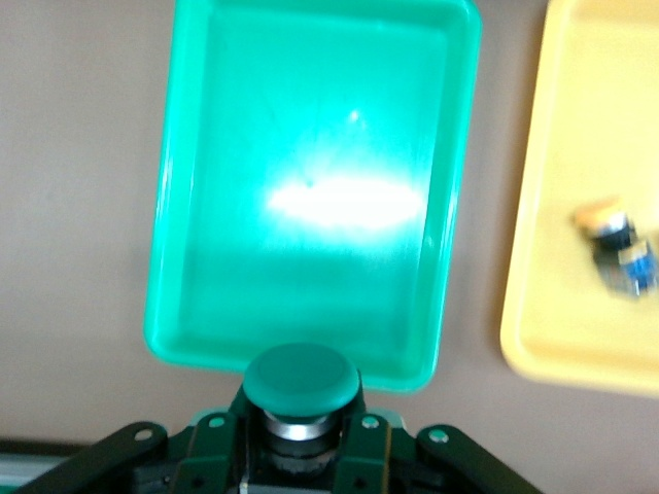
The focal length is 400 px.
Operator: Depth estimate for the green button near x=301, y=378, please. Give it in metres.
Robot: 0.129
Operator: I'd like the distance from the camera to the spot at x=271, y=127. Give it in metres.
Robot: 0.351
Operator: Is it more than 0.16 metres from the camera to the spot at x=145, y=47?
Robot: yes
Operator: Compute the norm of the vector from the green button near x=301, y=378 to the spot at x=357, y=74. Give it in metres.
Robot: 0.295
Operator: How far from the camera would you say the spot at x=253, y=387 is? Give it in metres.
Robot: 0.125
